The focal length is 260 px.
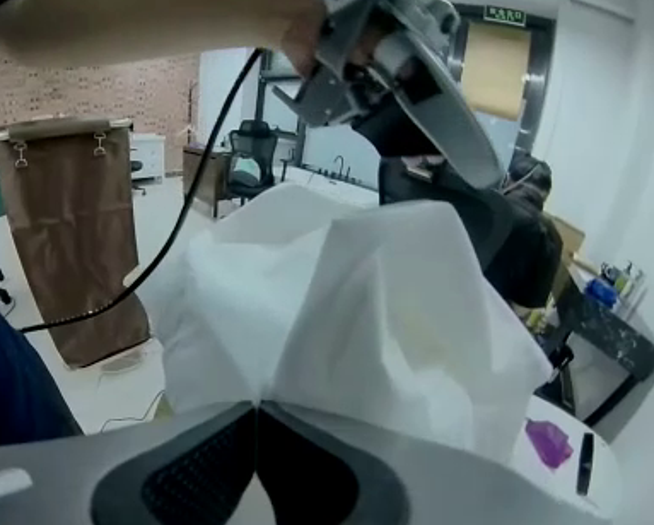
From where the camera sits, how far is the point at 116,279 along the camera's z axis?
2.310ft

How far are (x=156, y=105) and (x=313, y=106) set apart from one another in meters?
4.76

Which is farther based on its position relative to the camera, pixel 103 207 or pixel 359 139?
pixel 359 139

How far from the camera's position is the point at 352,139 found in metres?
2.92

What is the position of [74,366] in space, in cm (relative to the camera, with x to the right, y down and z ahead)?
(-94.0, 40.4, 63.1)

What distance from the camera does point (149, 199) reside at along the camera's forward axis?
113.41 inches

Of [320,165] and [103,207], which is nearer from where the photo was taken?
[103,207]

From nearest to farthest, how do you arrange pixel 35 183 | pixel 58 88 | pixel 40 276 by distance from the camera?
pixel 35 183 < pixel 40 276 < pixel 58 88

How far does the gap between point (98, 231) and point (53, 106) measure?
3.82m

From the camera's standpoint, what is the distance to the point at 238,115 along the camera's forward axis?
3.41 m

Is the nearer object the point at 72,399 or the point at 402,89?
the point at 402,89

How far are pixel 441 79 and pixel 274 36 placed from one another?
0.13 meters

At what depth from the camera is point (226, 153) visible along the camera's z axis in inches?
93.35

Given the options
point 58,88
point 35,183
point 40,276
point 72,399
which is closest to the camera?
point 35,183

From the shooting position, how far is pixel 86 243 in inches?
22.57

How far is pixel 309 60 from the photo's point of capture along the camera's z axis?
0.544 feet

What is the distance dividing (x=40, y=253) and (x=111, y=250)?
0.23m

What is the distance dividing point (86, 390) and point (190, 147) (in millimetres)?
2790

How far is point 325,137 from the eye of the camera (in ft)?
10.24

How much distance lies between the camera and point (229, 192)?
2.29m

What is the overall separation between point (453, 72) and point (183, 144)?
4124 millimetres

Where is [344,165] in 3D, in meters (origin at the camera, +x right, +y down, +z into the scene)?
(0.231, -1.163, 3.066)

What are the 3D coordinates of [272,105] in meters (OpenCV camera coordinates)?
(-0.700, -2.321, 3.422)
